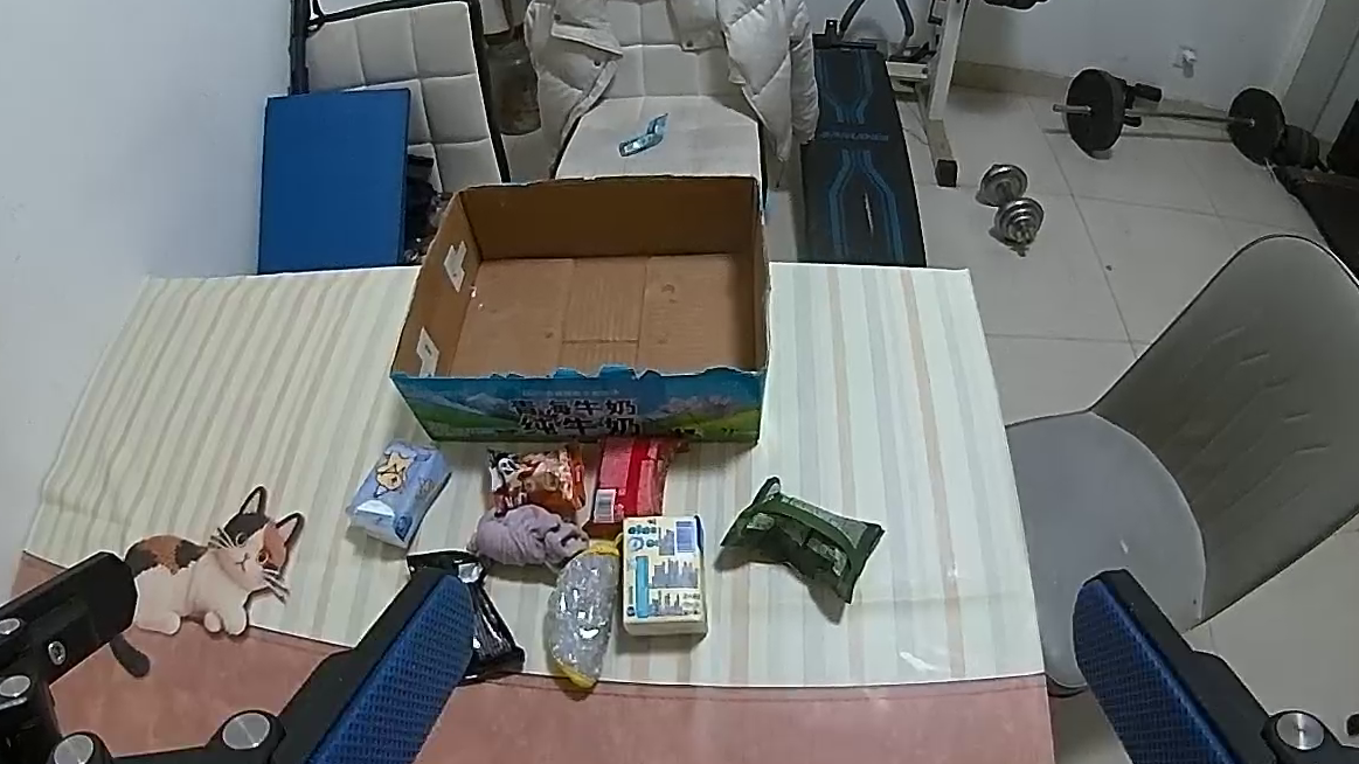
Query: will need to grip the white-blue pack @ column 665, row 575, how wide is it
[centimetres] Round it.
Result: about 6 centimetres
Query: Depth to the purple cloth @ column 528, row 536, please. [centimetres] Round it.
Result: about 53 centimetres
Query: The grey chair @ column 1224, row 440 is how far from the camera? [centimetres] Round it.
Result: about 83 centimetres
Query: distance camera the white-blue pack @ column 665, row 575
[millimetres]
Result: about 527 millimetres
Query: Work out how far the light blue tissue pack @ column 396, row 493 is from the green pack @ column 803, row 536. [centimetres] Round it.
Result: about 35 centimetres
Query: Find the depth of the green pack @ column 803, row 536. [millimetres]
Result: about 558 millimetres
